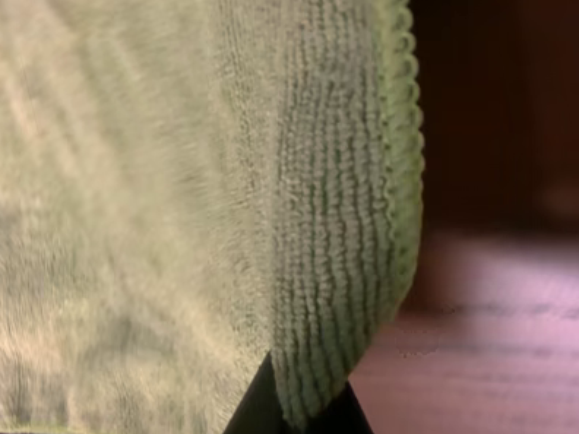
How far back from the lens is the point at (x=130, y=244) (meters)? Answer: 0.165 meters
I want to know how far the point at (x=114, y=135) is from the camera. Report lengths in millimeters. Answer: 153 millimeters
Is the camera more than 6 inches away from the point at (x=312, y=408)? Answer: nope
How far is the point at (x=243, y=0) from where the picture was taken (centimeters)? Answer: 10.7 centimeters
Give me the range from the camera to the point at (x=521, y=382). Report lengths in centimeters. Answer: 10.7 centimeters
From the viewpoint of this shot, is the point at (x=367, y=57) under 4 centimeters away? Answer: nope
